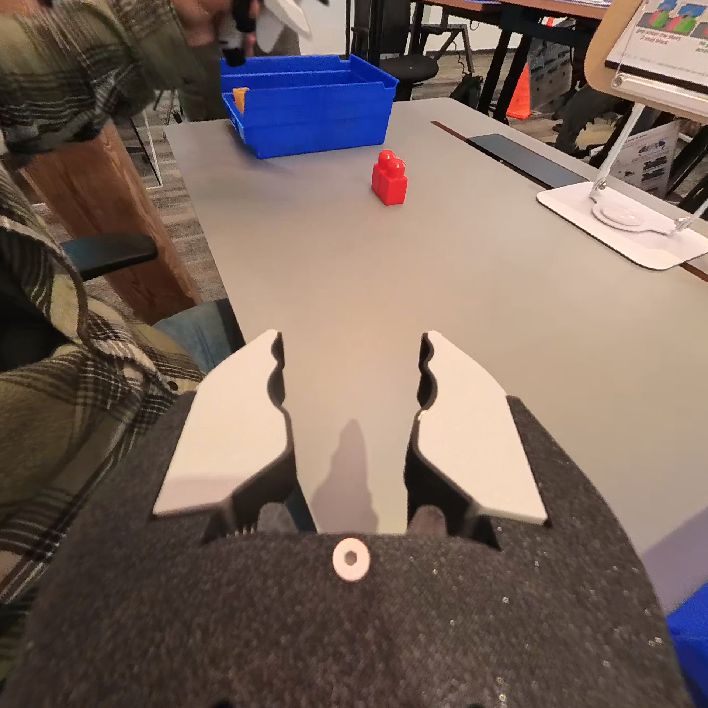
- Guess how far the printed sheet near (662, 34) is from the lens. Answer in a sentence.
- That's 355mm.
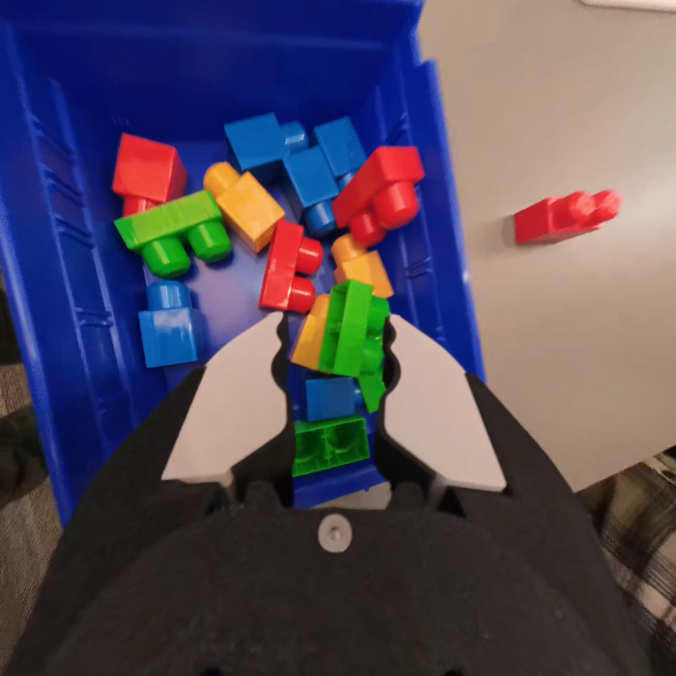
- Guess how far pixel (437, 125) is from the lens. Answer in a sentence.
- That's 160mm.
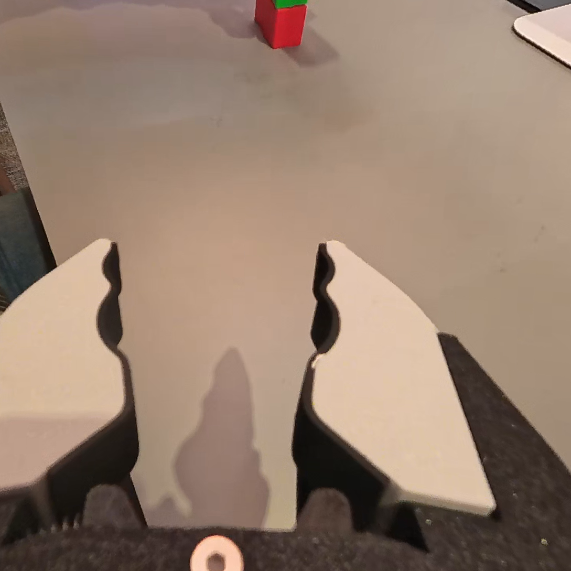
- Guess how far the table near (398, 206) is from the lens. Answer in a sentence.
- That's 335mm.
